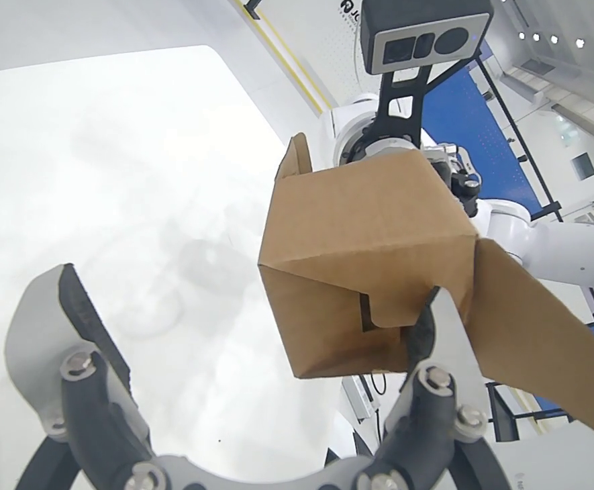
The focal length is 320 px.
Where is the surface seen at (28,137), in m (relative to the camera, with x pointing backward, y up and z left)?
(-0.290, 0.107, 0.262)

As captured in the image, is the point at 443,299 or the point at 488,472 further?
the point at 443,299

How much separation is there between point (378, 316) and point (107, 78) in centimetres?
45.9

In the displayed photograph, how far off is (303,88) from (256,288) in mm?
2825

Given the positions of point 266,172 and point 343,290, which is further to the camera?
point 266,172

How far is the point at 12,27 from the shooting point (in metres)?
1.003

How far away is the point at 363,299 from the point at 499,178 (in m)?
3.301

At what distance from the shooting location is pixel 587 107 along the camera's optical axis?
4.871 meters

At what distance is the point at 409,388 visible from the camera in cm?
8.5

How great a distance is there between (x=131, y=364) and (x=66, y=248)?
0.409 ft

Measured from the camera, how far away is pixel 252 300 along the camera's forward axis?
44.3 centimetres

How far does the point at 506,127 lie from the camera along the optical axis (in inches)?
110.33

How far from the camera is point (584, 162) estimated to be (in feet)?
15.128

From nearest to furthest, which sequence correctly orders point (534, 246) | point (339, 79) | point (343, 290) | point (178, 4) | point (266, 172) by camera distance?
point (343, 290), point (534, 246), point (266, 172), point (178, 4), point (339, 79)

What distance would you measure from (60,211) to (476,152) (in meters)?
3.188

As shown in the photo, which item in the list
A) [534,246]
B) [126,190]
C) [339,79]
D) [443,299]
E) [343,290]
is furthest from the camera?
[339,79]

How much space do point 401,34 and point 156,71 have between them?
432 mm

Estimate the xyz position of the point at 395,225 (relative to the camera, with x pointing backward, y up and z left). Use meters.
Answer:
(-0.128, 0.007, -0.038)

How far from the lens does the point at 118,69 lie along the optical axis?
0.428 m

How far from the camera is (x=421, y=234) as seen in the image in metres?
0.121

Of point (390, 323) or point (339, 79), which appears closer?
point (390, 323)

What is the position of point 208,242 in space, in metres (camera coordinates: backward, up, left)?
(-0.424, 0.003, 0.118)

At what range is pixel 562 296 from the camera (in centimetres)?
318.5
